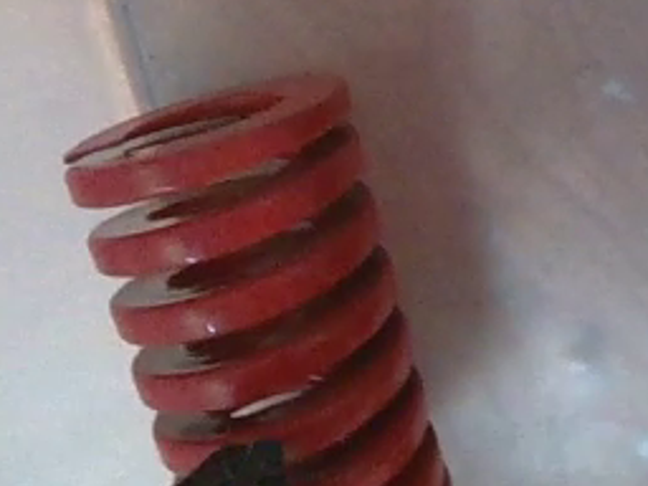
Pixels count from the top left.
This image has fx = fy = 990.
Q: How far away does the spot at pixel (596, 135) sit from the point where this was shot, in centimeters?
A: 12
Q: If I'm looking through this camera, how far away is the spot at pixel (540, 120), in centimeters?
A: 12
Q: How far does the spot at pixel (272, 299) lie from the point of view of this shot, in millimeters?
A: 96
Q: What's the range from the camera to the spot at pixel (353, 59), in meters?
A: 0.12
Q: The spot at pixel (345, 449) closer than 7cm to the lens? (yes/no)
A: No
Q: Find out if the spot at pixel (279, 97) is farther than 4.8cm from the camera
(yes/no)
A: Yes
